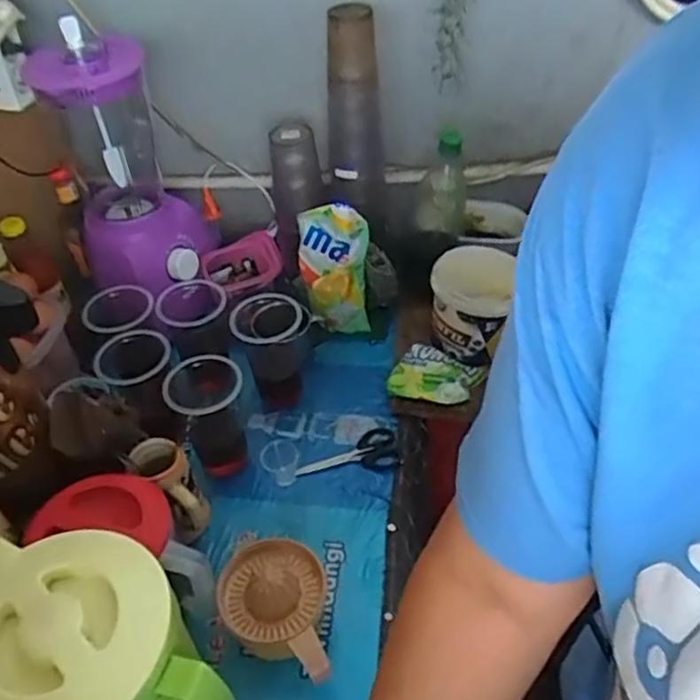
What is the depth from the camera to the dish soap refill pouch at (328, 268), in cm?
96.0
